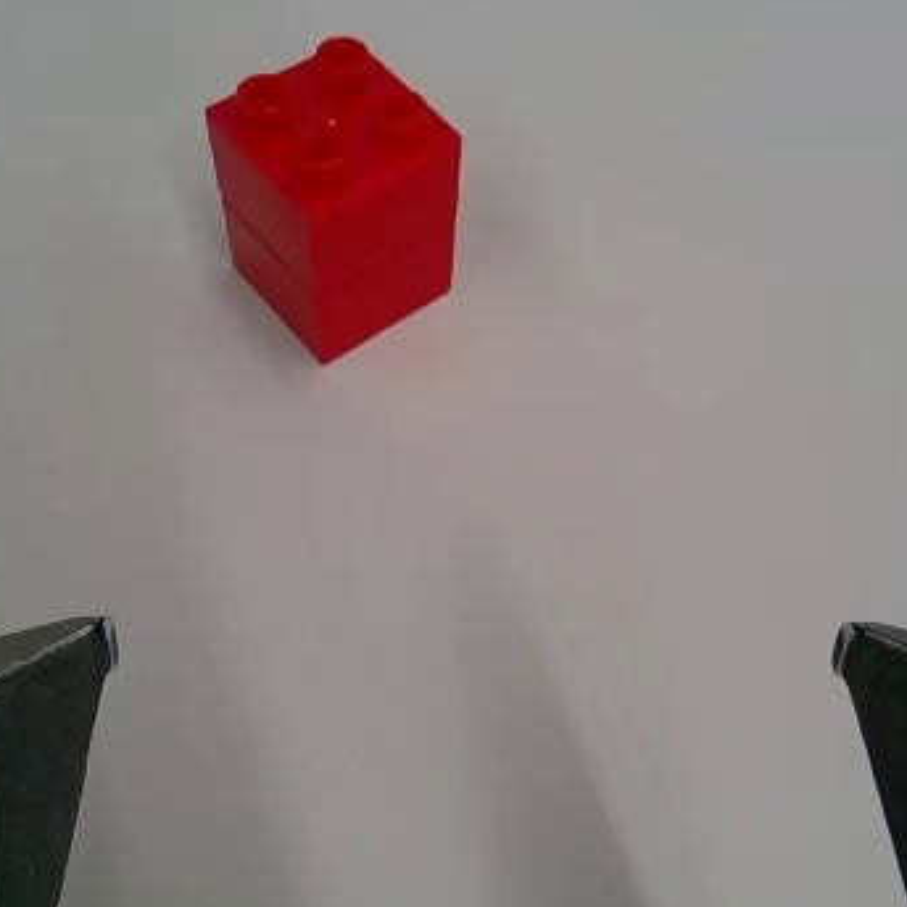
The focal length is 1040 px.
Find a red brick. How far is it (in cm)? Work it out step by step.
Position in the image: (336, 191)
Opposite edges: (273, 75), (412, 311)
Size in pixels = sqrt((412 - 273)**2 + (311 - 75)**2) = 274 px
Real size ~ 4.7 cm
Depth = focal length * real size / size in pixels = 1040 * 4.7 / 274 = 17.8 cm
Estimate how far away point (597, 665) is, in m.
0.167
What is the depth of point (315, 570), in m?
0.175
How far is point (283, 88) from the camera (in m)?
0.171
